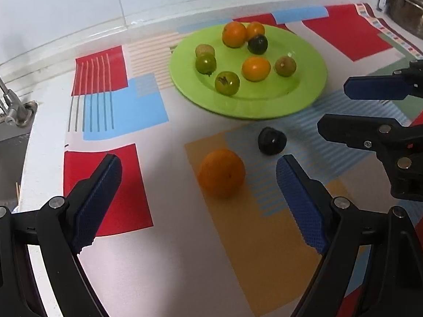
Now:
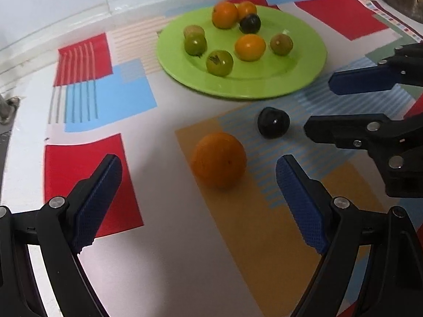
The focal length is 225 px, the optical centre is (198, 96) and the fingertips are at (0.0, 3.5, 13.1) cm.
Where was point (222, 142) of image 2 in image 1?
[225, 158]
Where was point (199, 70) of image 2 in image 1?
[208, 88]
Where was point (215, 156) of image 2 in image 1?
[218, 170]
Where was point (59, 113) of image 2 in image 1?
[78, 121]
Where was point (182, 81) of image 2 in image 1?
[191, 98]
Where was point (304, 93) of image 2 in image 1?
[303, 113]
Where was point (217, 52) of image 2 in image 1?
[225, 73]
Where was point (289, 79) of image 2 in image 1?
[290, 100]
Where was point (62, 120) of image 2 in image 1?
[81, 128]
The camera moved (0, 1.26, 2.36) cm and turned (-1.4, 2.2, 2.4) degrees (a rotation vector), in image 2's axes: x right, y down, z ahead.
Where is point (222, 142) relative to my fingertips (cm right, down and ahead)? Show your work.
Same point in image 1: (225, 158)
Lens distortion: small
Corrected for the turn = (225, 158) rotated by (1.4, -2.2, -2.4) degrees = (219, 151)
Disparity in y = 151 - 142 = 9 px, too small to triangulate
Depth ≈ 15.0 cm
Right of the camera = (x - centre x) * depth / focal length = (222 - 198) * 15.0 / 225 = 1.6 cm
Down from the camera = (y - centre y) * depth / focal length = (142 - 96) * 15.0 / 225 = 3.1 cm
Offset = (right, down, depth) - fingertips = (1.6, 3.1, 15.0) - (0.0, 3.5, 13.1) = (1.6, -0.4, 1.9) cm
Between the fingers? no
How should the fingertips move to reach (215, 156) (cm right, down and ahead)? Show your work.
Same point in image 1: (218, 170)
Lens distortion: small
Corrected for the turn = (218, 170) rotated by (1.4, -2.2, -2.4) degrees = (212, 163)
Disparity in y = 163 - 156 = 7 px, too small to triangulate
Depth ≈ 14.4 cm
Right of the camera = (x - centre x) * depth / focal length = (215 - 198) * 14.4 / 225 = 1.1 cm
Down from the camera = (y - centre y) * depth / focal length = (156 - 96) * 14.4 / 225 = 3.8 cm
Offset = (right, down, depth) - fingertips = (1.1, 3.8, 14.4) - (0.0, 3.5, 13.1) = (1.1, 0.3, 1.3) cm
Between the fingers? maybe
